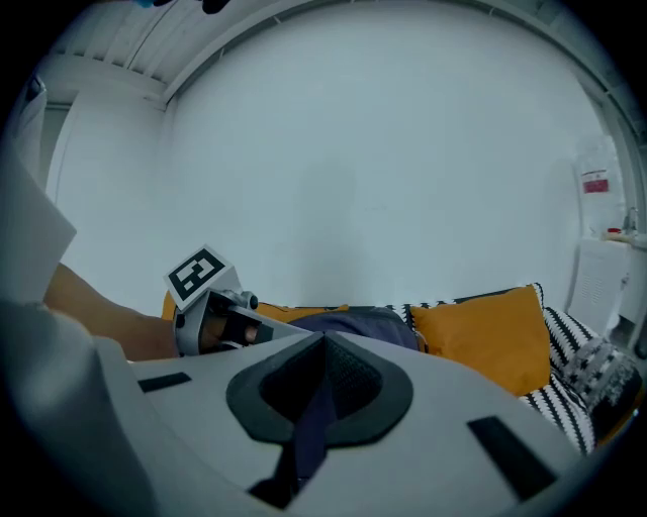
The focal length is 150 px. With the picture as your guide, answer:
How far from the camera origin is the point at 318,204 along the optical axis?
58.3 centimetres

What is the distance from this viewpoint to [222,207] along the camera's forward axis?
73.1 cm

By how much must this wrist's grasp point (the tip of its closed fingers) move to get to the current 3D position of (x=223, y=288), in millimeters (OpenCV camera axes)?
(-94, -20, 28)

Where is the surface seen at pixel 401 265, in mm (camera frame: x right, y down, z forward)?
(286, 36, 533)

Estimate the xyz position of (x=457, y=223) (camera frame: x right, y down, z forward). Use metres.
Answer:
(0.482, -0.116, 0.449)

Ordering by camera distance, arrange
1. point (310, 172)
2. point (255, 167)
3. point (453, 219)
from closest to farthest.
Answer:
point (453, 219) < point (310, 172) < point (255, 167)

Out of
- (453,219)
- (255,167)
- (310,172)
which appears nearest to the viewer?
(453,219)

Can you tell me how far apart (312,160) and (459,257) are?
0.686 metres

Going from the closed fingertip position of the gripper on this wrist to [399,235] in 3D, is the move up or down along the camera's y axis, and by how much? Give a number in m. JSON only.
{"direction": "up", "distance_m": 0.124}

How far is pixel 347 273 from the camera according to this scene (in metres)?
0.597

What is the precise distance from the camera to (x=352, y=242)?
572 mm

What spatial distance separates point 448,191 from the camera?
441mm

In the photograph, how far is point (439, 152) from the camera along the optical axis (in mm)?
423

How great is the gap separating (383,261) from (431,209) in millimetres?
258

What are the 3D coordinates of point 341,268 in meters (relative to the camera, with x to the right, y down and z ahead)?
(0.064, 0.051, 0.600)

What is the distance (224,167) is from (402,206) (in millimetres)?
912

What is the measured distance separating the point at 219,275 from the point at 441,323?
0.532m

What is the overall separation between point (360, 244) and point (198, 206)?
39.97 inches

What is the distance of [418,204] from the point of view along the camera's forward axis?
48.3 cm

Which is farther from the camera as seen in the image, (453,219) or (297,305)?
(297,305)

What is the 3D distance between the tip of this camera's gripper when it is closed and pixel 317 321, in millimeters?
40

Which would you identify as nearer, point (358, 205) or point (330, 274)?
point (358, 205)

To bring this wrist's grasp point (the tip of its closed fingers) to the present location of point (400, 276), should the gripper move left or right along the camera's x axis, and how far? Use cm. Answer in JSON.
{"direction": "right", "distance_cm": 29.3}

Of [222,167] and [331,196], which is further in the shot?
[222,167]

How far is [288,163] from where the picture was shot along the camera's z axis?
1.932 feet

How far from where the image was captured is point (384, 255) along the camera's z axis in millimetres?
546

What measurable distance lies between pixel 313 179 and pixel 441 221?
50.8 centimetres
